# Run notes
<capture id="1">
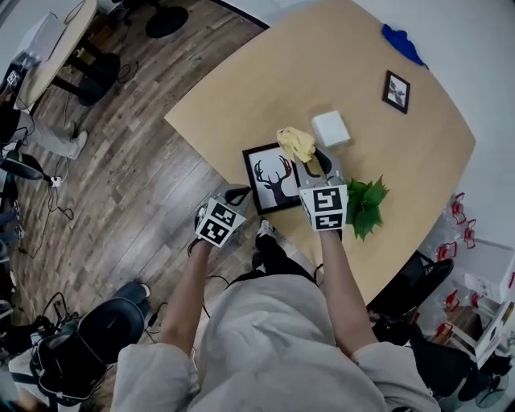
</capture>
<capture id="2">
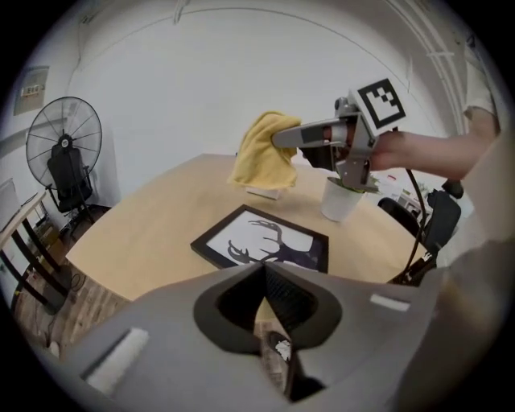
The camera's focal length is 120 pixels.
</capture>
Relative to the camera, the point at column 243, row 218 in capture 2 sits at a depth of 0.251 metres.
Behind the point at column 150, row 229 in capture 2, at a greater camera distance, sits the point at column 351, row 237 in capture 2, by 0.051 metres.
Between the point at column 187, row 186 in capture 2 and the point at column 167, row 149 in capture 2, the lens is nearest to the point at column 187, row 186 in capture 2.
